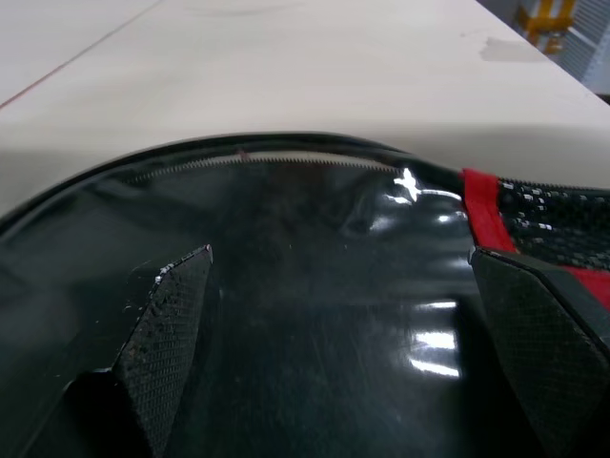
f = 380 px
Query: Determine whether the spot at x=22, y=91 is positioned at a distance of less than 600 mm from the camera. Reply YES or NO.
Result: YES.
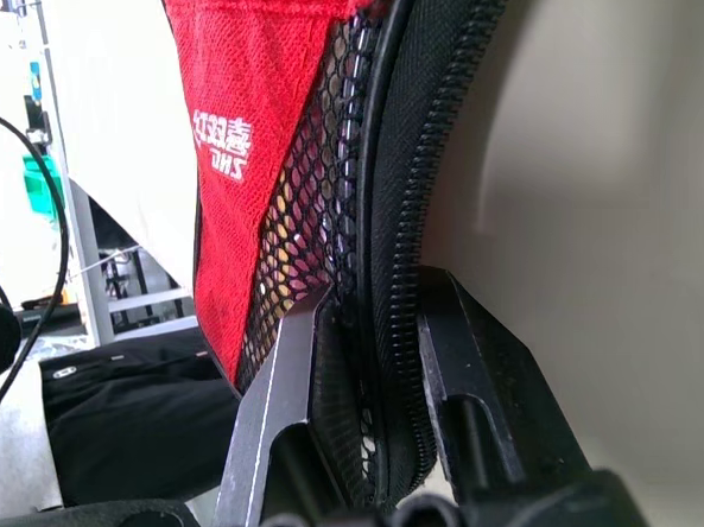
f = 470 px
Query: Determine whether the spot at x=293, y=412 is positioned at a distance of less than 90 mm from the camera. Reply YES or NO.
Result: YES.
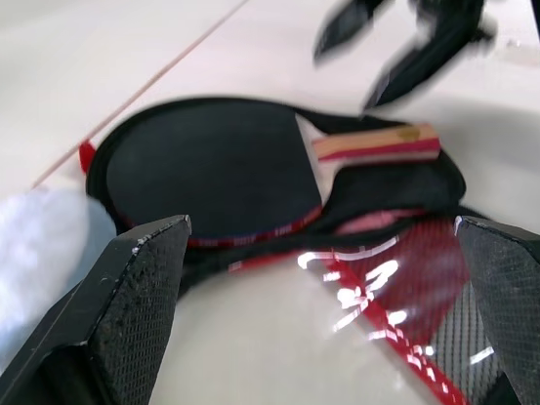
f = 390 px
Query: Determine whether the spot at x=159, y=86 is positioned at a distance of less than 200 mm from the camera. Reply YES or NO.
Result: NO.
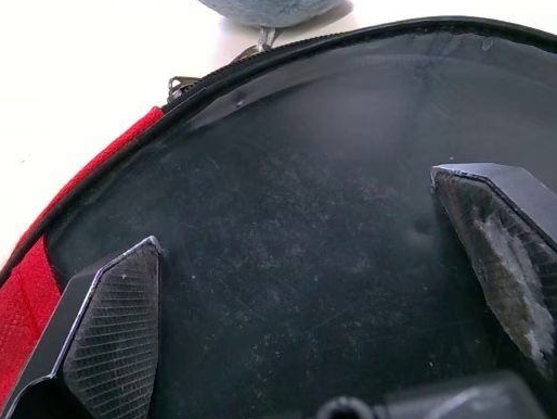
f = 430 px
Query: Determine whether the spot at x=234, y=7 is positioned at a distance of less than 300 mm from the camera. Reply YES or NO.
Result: YES.
